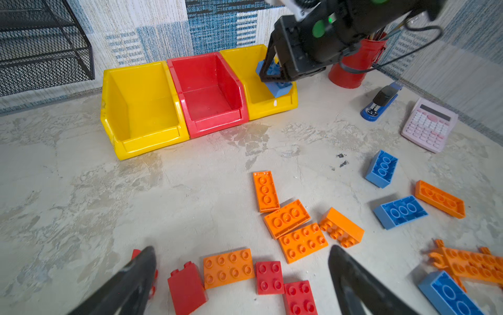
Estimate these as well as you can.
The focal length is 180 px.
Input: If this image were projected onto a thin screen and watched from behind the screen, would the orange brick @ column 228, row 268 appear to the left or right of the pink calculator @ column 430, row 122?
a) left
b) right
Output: b
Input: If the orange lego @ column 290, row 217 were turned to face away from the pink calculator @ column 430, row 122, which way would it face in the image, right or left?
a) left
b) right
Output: a
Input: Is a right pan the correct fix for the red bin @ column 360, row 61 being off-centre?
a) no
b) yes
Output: b
